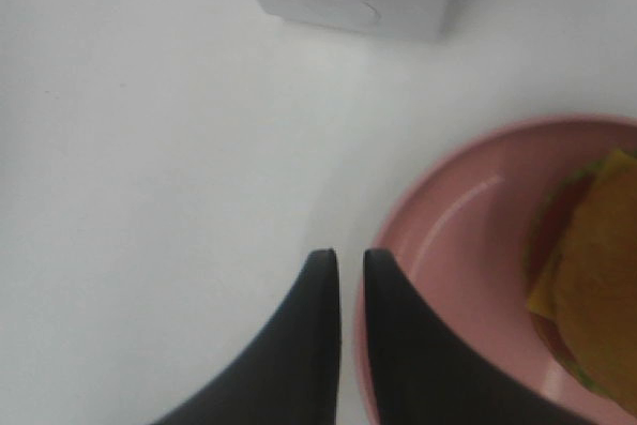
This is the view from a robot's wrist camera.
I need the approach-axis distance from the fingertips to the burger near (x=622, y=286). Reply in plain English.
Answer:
The fingertips would draw level with the burger near (x=622, y=286) after a forward move of 2.3 in.
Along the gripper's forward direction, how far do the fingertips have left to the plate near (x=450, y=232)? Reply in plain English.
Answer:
The axial distance from the jaws to the plate near (x=450, y=232) is 5.5 in.
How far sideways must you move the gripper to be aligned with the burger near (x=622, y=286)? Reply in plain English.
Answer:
The arm's lateral step to align the jaws with the burger near (x=622, y=286) is 3.9 in to the right.
